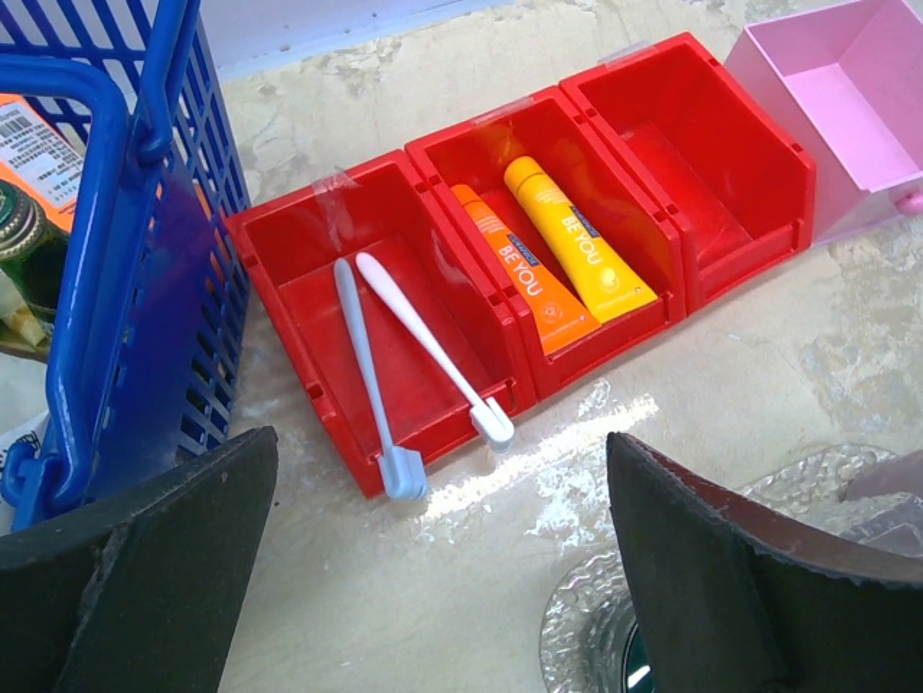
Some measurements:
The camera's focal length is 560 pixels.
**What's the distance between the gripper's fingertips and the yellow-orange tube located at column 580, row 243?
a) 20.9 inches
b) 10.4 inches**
b

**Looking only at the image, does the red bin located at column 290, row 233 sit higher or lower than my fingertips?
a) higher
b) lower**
a

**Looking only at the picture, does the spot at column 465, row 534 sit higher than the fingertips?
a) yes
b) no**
b

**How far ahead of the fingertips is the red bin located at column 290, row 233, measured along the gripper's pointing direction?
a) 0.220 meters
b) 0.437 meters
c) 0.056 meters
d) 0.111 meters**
a

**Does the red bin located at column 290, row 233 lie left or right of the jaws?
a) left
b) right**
a

